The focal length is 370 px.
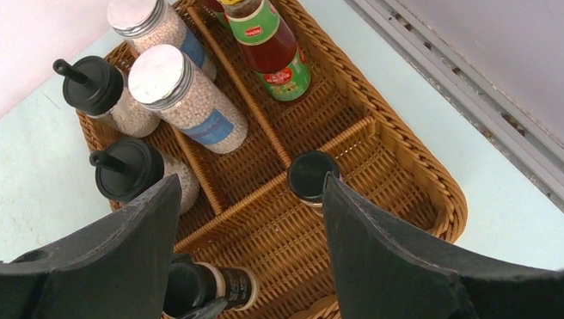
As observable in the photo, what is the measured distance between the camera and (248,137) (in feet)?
1.420

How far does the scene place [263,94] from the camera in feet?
1.456

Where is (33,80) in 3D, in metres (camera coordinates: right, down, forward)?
(-0.400, -0.127, 0.559)

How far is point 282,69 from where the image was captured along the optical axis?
0.351 m

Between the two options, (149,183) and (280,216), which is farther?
(280,216)

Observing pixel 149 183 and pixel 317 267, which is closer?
pixel 149 183

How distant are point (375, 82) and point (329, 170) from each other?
17.8 cm

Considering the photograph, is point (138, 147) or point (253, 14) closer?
point (253, 14)

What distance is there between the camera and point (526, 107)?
1.361 feet

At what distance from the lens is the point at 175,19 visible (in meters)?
0.364

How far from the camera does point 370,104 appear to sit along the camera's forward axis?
350 millimetres

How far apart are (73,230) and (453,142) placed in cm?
47.0

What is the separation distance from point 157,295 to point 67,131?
1.654ft

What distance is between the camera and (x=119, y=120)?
1.388ft

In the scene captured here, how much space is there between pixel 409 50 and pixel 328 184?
35.5 cm

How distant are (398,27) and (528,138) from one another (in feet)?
0.646

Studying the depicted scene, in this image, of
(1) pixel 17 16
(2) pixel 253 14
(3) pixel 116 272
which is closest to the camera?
(3) pixel 116 272

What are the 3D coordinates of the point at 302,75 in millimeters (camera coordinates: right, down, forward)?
(20, -87, 383)

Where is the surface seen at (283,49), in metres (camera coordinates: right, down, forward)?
(0.001, -0.099, 0.331)

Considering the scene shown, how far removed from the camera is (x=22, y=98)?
0.572 meters

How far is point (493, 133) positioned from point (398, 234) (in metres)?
0.366

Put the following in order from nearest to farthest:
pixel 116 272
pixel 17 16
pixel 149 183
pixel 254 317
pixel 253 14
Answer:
pixel 116 272
pixel 253 14
pixel 149 183
pixel 254 317
pixel 17 16

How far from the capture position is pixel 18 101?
572 mm
